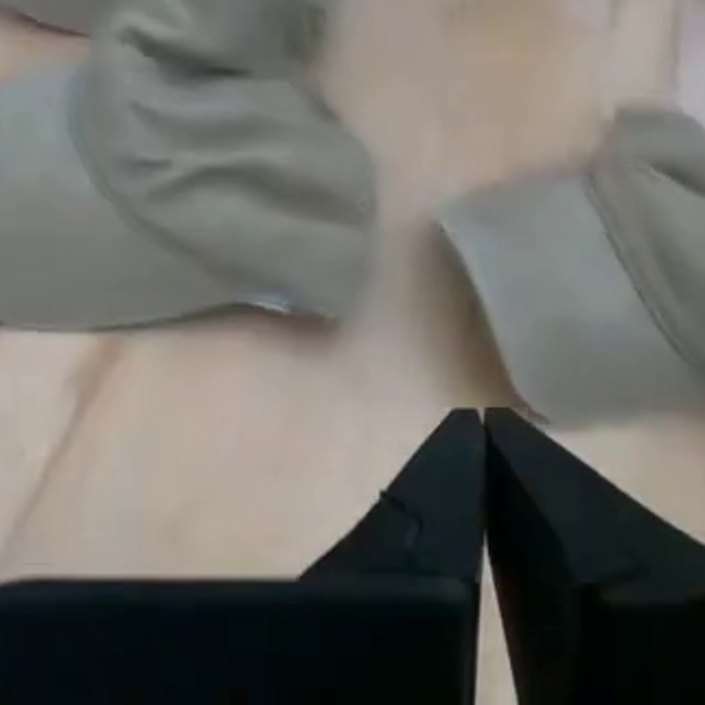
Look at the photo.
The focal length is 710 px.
Depth of the tan hats seen at (x=666, y=292) from the viewer?
A. 31.2 cm
B. 52.2 cm
C. 18.7 cm
=> A
Lateral shift needed to align the end effector with the tan hats seen at (x=666, y=292)?
A. 10.1 cm left
B. 10.1 cm right
=> B
